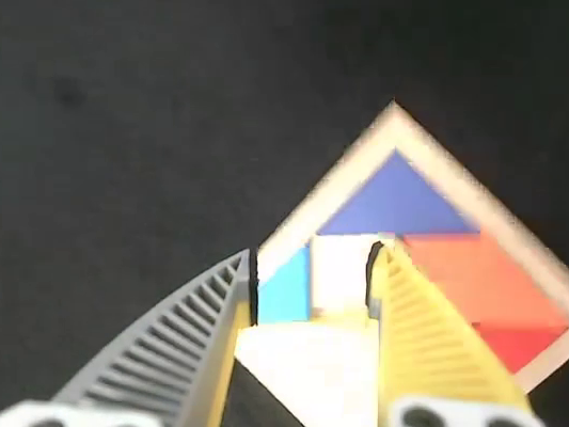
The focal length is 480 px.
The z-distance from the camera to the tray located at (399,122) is 7.5 in.
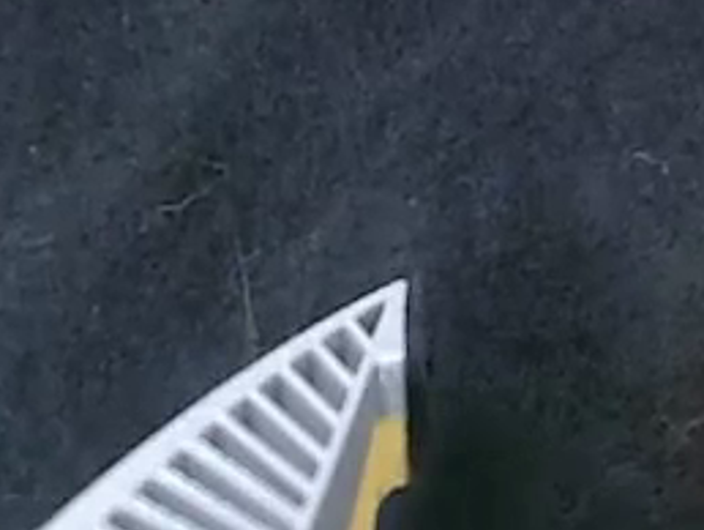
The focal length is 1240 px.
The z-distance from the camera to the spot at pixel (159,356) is 5.6 in.
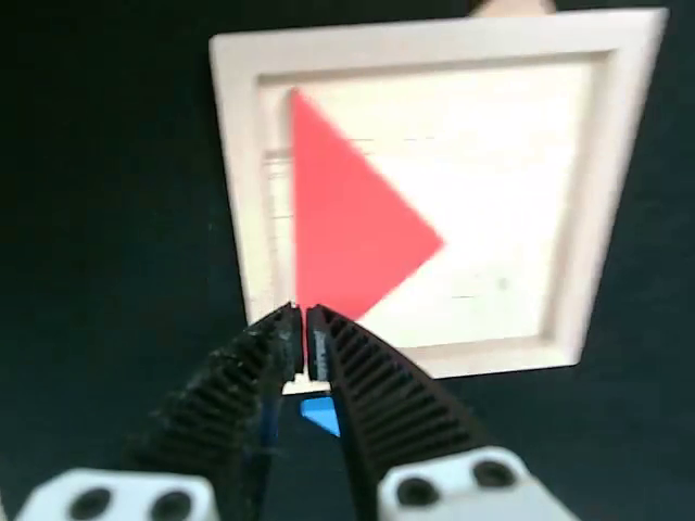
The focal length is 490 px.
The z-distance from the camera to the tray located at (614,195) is 6.9 in.
